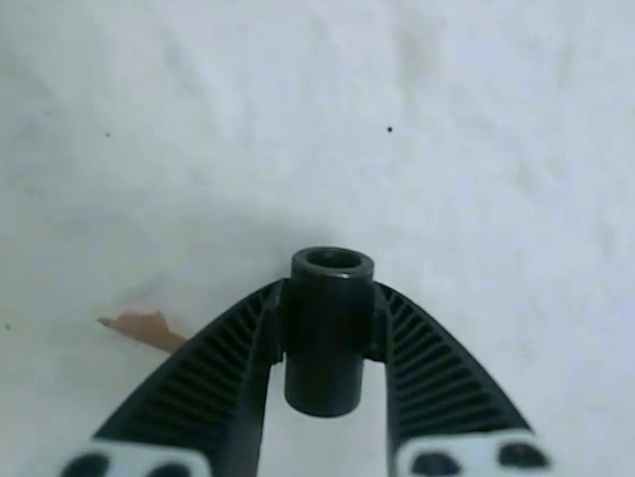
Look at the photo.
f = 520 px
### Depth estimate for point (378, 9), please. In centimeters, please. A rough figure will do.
13 centimeters

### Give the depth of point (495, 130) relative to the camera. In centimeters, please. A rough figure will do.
13 centimeters

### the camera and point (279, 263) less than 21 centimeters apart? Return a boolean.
true

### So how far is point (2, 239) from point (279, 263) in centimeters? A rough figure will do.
7 centimeters

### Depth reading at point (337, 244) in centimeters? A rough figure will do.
14 centimeters

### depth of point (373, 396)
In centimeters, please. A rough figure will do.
15 centimeters

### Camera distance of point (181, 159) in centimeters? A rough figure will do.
13 centimeters

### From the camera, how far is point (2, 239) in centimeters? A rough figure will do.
14 centimeters

